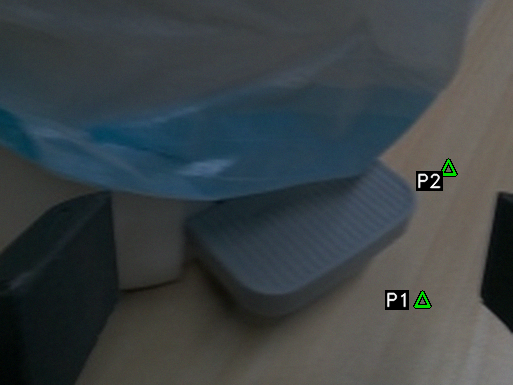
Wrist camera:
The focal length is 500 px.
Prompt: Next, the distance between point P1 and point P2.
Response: The segment joining point P1 and point P2 has a length of 7.2 cm.

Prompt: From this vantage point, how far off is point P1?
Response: Point P1 has a depth from the camera of 16.9 cm.

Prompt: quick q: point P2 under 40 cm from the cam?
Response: Yes

